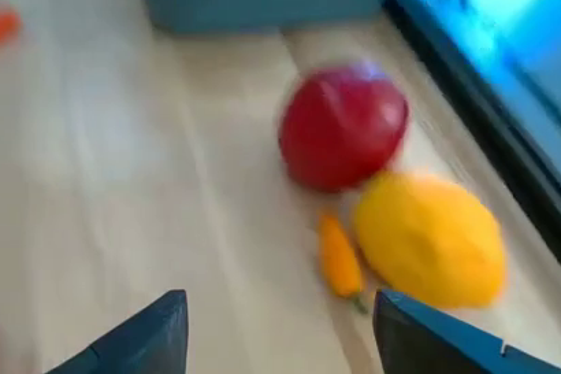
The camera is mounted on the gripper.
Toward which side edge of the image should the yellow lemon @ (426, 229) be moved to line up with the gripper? left
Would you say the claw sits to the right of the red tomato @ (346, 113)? No
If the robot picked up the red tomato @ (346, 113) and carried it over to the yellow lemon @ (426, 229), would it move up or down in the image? down
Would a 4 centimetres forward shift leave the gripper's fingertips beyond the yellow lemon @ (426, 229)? No
